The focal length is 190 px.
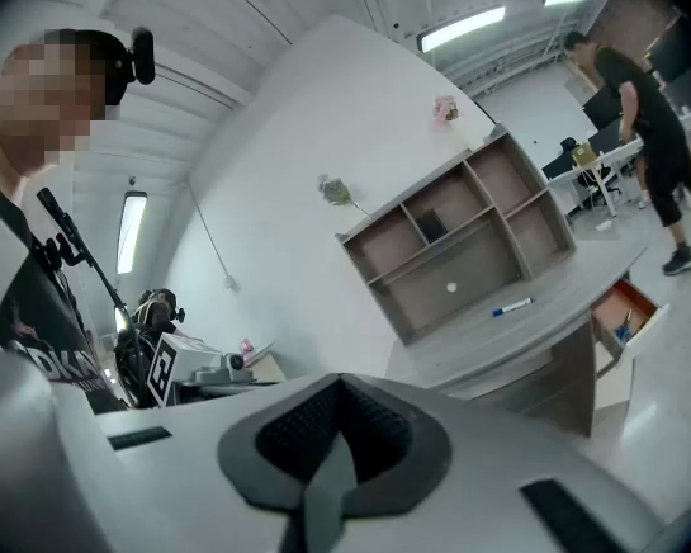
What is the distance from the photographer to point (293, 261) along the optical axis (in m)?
1.132

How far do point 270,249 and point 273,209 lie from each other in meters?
0.252

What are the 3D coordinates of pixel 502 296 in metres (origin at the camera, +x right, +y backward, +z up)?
(0.637, -0.649, -0.076)

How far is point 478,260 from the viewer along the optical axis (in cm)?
76.3

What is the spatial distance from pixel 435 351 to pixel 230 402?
70.2cm

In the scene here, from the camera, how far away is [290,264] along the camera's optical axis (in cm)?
114.3

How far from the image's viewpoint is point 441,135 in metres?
0.735

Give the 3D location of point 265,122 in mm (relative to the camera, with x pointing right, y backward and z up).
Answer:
(-544, -1055, 1071)

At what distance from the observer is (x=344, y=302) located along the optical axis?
1.056 m

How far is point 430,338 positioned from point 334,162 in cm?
98.4

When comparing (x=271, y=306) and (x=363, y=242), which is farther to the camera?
(x=271, y=306)

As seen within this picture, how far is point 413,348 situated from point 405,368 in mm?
128

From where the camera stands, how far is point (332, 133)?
0.917m

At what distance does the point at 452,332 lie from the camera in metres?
0.667

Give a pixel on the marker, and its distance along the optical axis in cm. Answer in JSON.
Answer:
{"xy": [511, 307], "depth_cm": 52.7}

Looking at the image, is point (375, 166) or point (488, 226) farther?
point (375, 166)

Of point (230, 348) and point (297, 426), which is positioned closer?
point (297, 426)

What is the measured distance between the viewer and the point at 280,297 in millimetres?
1215
